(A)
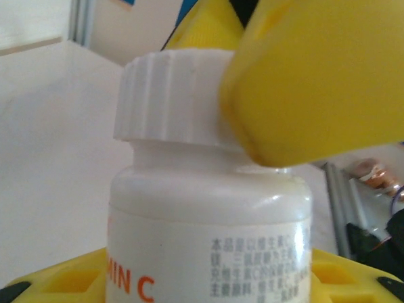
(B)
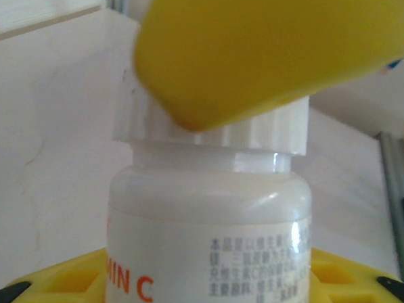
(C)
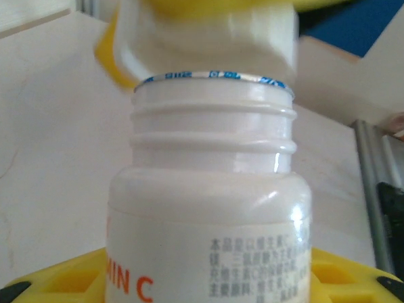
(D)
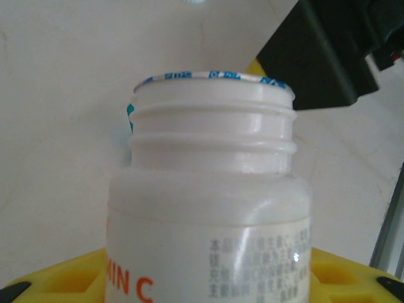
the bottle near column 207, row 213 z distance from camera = 1.9 in
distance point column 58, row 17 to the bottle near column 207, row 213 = 9.1 in
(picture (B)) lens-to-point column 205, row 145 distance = 2.1 in
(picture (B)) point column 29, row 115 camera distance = 13.9 in
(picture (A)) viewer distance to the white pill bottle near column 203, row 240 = 1.8 in
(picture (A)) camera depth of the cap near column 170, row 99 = 1.8 in
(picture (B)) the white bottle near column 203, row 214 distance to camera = 1.9 in
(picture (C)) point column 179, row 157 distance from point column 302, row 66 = 24.7 in
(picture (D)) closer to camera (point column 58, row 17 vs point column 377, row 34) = Point column 377, row 34
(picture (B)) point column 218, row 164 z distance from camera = 2.1 in
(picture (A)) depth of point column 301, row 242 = 2.1 in
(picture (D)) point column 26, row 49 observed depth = 7.6 in
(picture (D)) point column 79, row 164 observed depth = 7.1 in
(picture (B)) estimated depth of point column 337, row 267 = 2.8 in
